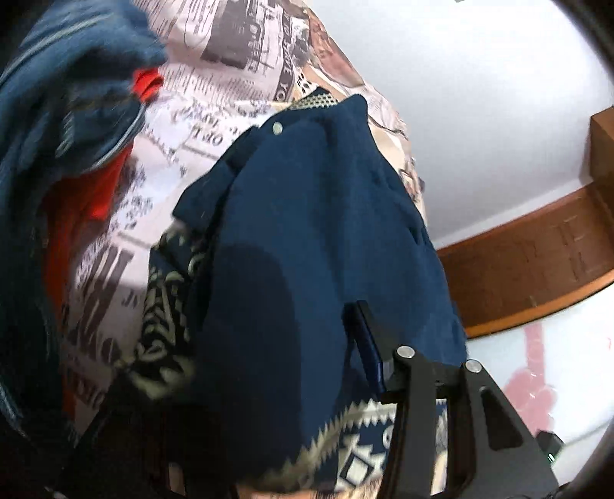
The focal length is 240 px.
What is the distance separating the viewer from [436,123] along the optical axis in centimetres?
105.4

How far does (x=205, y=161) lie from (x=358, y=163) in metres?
0.099

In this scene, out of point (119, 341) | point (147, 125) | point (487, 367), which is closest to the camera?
point (119, 341)

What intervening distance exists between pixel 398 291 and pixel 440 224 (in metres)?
2.005

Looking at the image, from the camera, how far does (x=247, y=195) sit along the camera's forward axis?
0.308ft

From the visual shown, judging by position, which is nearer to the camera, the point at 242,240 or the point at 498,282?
the point at 242,240

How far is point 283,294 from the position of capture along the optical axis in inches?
3.29

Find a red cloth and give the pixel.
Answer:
(96, 184)

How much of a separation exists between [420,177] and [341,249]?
5.154 feet

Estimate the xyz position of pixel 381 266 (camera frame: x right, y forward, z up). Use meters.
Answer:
(0.039, 0.120, -0.010)

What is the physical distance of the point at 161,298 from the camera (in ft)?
0.304

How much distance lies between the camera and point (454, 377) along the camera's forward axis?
0.063m

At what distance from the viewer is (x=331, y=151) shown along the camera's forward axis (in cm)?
12.1

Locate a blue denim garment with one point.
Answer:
(57, 95)

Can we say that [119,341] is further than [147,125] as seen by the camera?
No

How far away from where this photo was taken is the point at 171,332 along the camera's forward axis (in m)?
0.085

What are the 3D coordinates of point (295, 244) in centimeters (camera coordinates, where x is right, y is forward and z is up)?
(-0.5, 9.5, 0.1)

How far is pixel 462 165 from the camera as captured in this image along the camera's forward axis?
4.094ft

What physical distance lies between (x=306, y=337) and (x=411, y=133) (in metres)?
1.402
